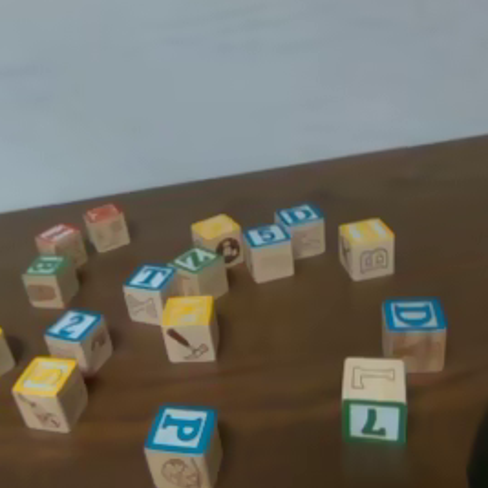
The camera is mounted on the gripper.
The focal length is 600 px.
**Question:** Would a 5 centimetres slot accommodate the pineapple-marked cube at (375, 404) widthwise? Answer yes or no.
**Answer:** yes

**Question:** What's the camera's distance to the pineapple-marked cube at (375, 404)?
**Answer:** Around 0.287 metres.

